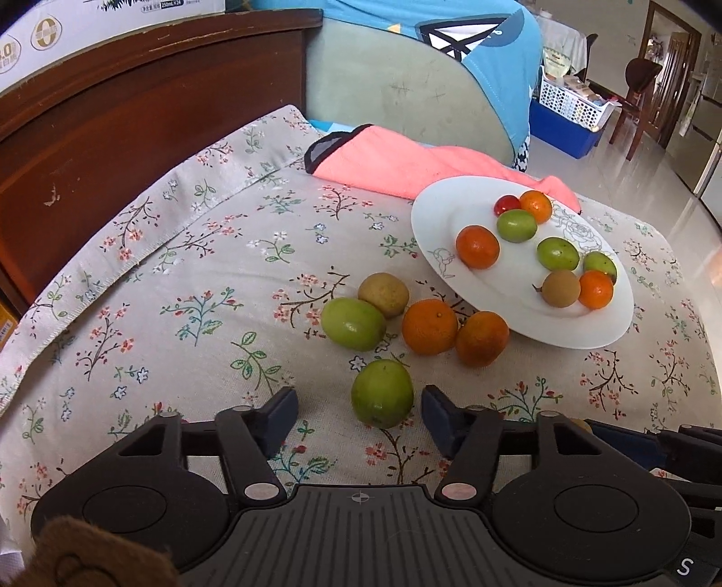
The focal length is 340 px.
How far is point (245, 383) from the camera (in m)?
0.172
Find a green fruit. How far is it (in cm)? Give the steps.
Pixel: (382, 393)
Endpoints: (382, 359), (382, 429)
Size in the image = 429 - 359 = 70 px
True size ≈ 3.3 cm
Depth = focal length * true size / size in the image = 340 * 3.3 / 70 = 16.0 cm
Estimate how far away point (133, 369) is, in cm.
16.9
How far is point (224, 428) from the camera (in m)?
0.087
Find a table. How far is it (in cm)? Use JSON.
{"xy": [190, 289], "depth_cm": 21.1}
